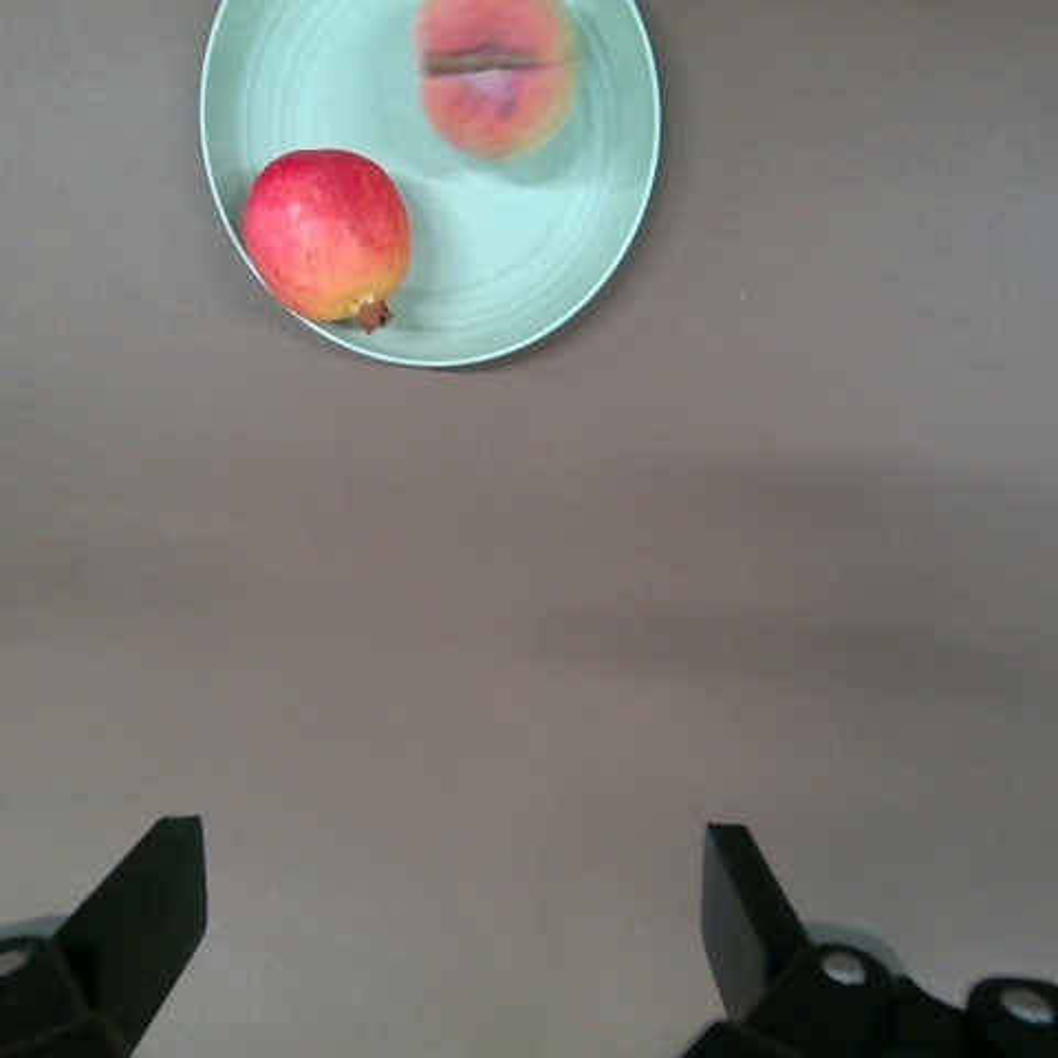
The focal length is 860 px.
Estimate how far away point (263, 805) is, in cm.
55.6
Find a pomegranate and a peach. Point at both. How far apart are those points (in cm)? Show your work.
Pomegranate: at (327, 232), depth ≈ 38.3 cm
Peach: at (499, 60), depth ≈ 36.7 cm
Gap in the image plane ≈ 10.4 cm
Depth gap = 38.3 - 36.7 = 1.6 cm
Straight-line distance = sqrt(gap in the image plane^2 + depth gap^2) = sqrt(10.4^2 + 1.6^2) = 10.5 cm
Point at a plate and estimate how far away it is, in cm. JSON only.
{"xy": [523, 236], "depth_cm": 44.8}
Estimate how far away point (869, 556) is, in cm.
49.0
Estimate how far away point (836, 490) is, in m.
0.481
